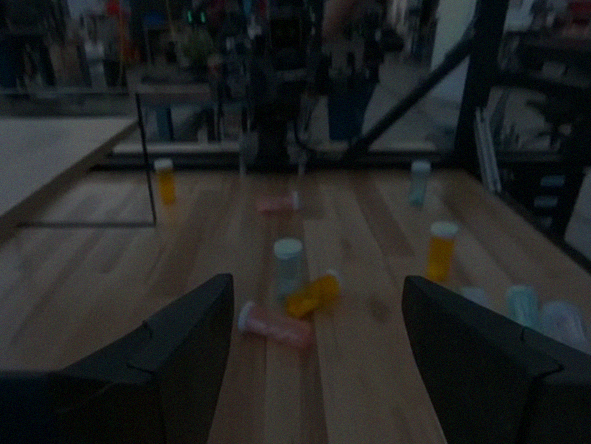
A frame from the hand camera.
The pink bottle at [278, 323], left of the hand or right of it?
left
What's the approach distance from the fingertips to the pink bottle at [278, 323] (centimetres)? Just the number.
20.8
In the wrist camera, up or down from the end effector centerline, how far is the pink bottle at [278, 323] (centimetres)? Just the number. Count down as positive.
14.9
